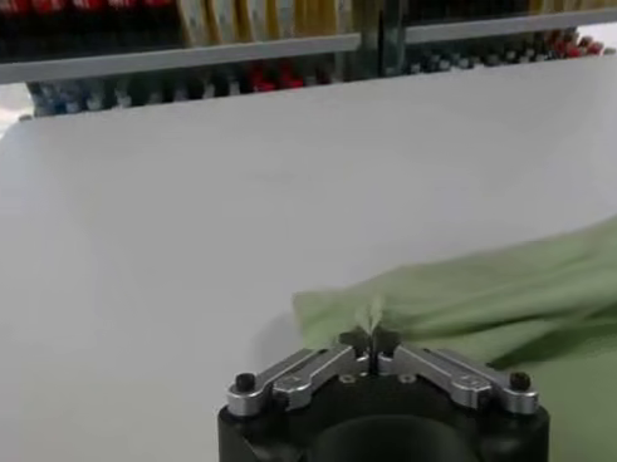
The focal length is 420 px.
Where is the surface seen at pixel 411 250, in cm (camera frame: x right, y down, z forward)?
(8.2, 1.6, 32.5)

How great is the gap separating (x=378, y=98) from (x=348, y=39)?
0.574m

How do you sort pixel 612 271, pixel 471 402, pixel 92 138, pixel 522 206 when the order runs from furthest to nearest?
pixel 92 138
pixel 522 206
pixel 612 271
pixel 471 402

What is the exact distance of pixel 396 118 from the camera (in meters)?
0.508

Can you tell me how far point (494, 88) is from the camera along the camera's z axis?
56.8cm

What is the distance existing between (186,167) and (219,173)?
0.126 ft

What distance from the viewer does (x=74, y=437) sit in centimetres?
23.0

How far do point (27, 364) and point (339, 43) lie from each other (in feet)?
3.249

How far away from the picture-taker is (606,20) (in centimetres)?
117.3

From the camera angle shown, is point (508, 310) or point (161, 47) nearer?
point (508, 310)

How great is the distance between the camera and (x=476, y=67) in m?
1.225

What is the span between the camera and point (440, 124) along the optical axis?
1.611ft

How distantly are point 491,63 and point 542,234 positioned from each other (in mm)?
1170

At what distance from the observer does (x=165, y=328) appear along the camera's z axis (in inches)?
11.14

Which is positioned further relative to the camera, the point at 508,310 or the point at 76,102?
the point at 76,102

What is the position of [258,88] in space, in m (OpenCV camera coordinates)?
(-0.130, -0.377, 1.117)

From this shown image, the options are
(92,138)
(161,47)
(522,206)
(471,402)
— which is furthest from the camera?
(161,47)

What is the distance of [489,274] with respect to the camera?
283 mm

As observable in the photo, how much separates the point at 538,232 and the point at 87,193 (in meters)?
0.411

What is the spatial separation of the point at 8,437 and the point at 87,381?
0.043 meters

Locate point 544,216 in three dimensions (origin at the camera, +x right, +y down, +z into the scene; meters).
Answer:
(0.207, -0.013, 0.347)

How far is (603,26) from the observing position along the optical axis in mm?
1681

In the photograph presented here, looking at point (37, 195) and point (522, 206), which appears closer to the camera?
point (522, 206)
